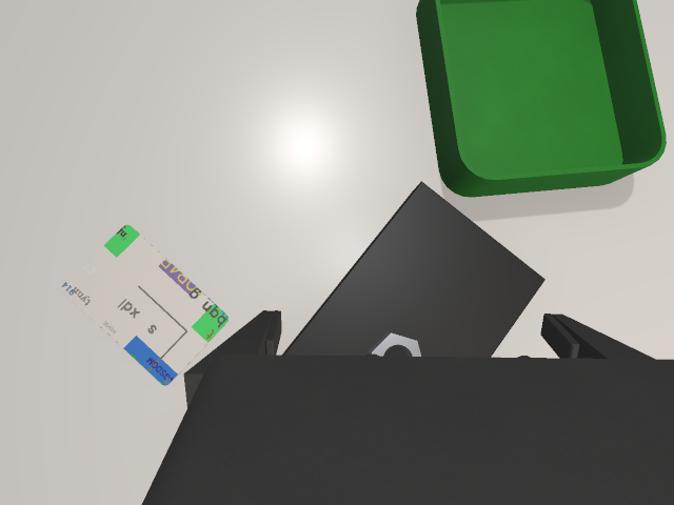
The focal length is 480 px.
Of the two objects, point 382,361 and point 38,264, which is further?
point 38,264

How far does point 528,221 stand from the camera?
0.32m

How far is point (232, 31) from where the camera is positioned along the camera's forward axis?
1.039ft

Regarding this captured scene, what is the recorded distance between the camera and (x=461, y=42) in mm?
327

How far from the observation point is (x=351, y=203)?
1.005ft

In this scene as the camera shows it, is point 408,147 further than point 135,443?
Yes

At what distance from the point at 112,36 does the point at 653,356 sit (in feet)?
1.33

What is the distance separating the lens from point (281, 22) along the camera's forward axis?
32.1cm

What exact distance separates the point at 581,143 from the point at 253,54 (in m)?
0.23

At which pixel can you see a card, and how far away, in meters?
(145, 304), 0.285 meters

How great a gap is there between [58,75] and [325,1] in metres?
0.18

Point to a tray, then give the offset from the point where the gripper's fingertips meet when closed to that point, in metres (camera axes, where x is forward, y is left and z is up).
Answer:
[538,94], offset (0.166, -0.112, 0.131)

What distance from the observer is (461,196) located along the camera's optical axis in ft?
1.03

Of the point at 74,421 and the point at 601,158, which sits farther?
the point at 601,158

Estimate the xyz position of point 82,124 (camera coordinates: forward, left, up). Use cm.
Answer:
(29.9, 15.8, 8.0)

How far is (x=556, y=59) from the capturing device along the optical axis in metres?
0.33

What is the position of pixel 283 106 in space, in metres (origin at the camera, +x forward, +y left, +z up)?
(0.312, 0.035, 0.095)

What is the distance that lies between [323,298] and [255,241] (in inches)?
2.17

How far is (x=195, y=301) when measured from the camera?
0.944 feet
